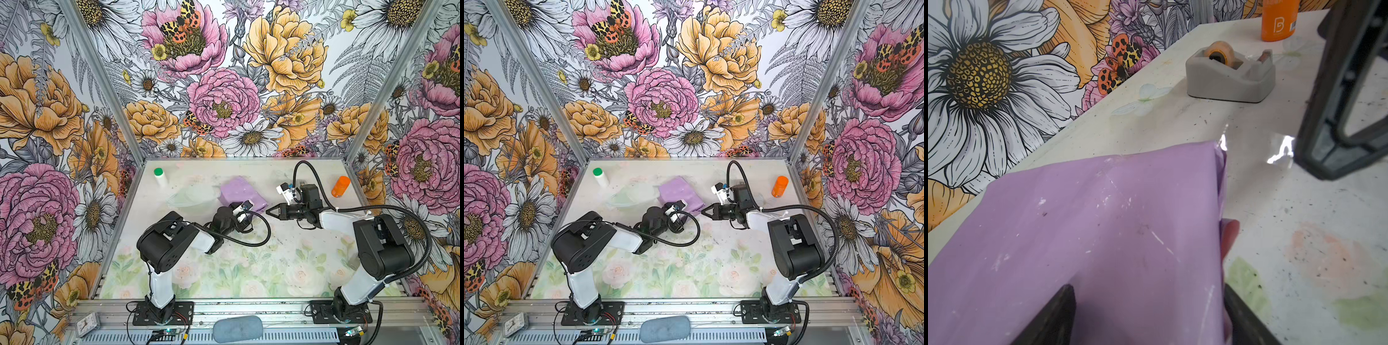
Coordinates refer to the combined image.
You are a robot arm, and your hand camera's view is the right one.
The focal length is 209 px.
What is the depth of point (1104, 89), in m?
0.49
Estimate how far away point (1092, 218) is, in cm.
12.3
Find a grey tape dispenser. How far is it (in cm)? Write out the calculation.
Location: (1229, 76)
Edges: (1185, 66), (1275, 76)
Span in the image = sqrt((1275 - 1185)^2 + (76 - 66)^2) = 91 px
Physical span ≈ 12.2 cm
Depth = focal length * physical span / span in the image = 209 * 12.2 / 91 = 28.0 cm
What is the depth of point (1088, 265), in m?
0.10
